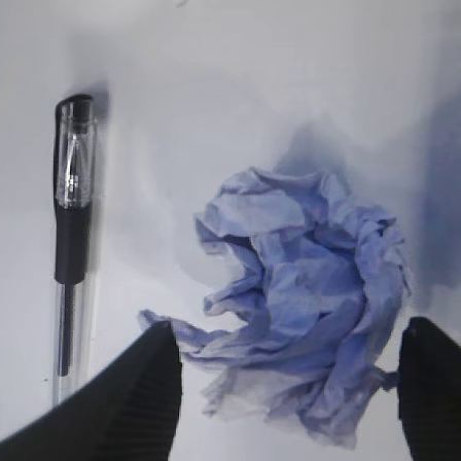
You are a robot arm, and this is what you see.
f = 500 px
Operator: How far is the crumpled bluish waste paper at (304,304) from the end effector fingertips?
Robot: 1.1 cm.
